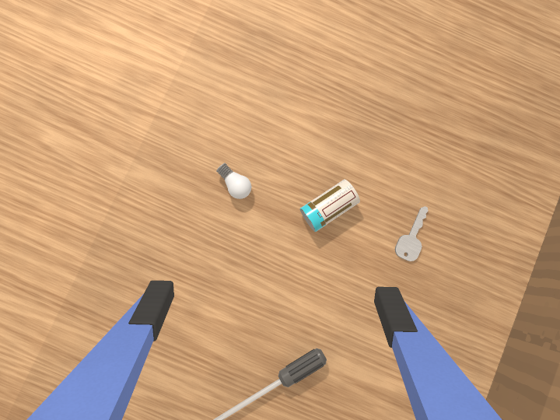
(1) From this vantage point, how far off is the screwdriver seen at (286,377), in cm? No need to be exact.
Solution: About 39 cm
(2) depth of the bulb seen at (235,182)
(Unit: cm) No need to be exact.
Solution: About 41 cm
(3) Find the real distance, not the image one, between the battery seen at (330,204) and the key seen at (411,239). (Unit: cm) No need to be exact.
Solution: About 9 cm
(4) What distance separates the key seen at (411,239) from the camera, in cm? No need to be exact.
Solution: About 42 cm
